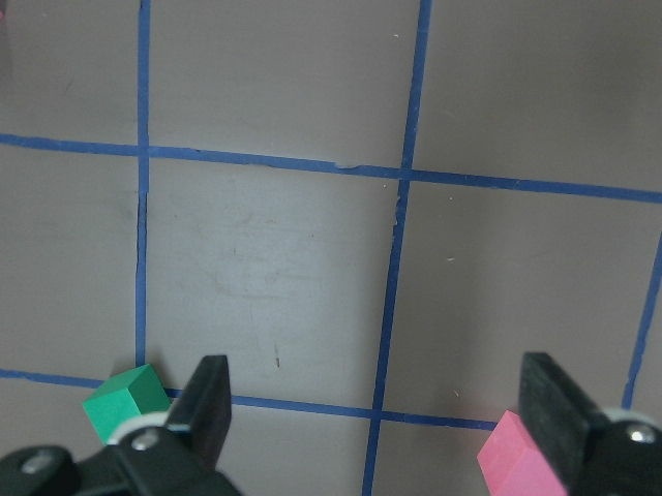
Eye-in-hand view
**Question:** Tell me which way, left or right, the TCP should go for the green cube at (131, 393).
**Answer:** Looks like left.

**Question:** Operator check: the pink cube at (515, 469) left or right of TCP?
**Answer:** Right, that's it.

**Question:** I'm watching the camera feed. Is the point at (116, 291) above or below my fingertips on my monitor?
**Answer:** The point at (116, 291) appears above the fingertips in the photo.

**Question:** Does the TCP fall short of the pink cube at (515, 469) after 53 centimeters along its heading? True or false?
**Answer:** false

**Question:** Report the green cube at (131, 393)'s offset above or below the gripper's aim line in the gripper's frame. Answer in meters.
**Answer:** Move 0.143 meters down.

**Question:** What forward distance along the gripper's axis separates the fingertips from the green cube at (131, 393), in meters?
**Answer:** About 0.237 meters along the axis.

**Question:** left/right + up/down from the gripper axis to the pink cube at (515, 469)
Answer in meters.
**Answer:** Move the gripper 0.131 meters right and 0.196 meters down.

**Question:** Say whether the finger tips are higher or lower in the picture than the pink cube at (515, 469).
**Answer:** The finger tips are higher in the picture.

